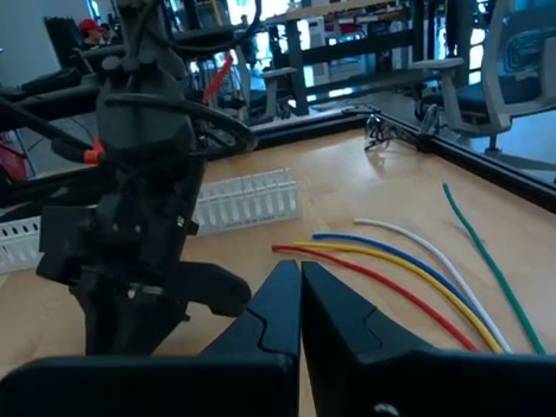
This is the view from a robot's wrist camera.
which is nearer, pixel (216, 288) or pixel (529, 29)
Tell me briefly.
It looks like pixel (216, 288) is nearer.
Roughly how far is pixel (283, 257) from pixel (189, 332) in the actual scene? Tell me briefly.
Approximately 128 mm.
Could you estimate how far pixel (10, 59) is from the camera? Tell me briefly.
The camera is 2428 mm from pixel (10, 59).
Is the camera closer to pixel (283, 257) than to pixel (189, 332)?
nope
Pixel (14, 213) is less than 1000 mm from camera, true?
yep
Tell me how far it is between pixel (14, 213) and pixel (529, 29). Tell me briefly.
I'd say 1835 mm.
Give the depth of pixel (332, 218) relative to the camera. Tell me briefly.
The depth is 470 mm.
